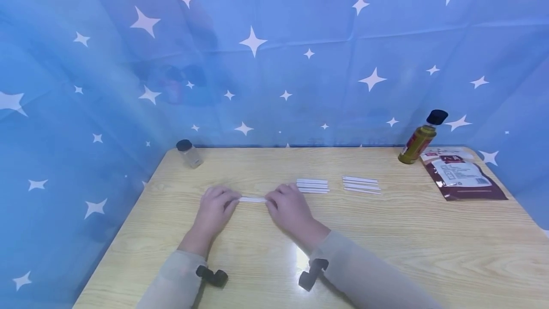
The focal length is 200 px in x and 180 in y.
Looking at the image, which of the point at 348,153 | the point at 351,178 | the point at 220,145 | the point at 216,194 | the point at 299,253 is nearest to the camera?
the point at 299,253

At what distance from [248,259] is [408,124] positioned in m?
0.578

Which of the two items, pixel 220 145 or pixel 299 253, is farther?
pixel 220 145

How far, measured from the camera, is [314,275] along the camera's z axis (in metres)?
0.400

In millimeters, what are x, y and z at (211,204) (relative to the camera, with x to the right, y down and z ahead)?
(-140, 137, 498)

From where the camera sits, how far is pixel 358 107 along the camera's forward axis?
1.824 ft

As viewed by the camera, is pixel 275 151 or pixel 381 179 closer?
pixel 381 179

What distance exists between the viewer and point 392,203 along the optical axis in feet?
1.682

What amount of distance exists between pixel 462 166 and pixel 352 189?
30.1cm

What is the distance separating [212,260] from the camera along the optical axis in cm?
46.0

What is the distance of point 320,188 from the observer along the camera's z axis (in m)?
0.562

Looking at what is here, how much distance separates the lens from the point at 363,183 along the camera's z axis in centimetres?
55.9

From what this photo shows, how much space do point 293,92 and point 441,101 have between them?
0.382m

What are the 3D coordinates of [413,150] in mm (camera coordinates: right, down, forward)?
(398, -12, 558)

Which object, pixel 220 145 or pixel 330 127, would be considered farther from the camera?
pixel 220 145

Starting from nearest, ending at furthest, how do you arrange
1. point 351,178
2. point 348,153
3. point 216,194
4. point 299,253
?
point 299,253
point 216,194
point 351,178
point 348,153

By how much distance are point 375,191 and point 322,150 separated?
0.207 metres

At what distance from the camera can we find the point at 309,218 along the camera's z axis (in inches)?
18.12

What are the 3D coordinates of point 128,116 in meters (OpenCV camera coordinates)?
(-0.388, -0.115, 0.559)

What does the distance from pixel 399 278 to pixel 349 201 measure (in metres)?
0.193

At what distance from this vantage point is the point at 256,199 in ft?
1.851

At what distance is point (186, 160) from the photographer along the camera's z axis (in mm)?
637

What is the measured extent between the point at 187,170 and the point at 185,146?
100 mm
